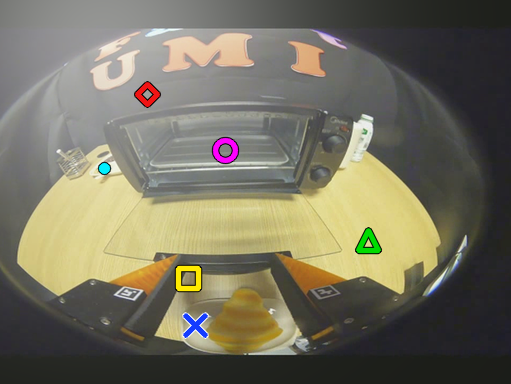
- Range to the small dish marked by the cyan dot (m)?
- Maybe 0.391 metres.
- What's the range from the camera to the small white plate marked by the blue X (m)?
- Depth: 0.128 metres.
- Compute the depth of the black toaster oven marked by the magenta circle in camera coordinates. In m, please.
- It's 0.335 metres away.
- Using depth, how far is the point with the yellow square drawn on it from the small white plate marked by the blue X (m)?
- Estimated: 0.079 metres.
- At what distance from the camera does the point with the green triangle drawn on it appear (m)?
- The camera is 0.267 metres from the point with the green triangle drawn on it.
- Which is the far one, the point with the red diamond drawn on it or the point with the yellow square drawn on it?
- I think the point with the red diamond drawn on it.
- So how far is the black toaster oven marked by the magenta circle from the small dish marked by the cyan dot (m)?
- About 0.415 metres, straight-line.
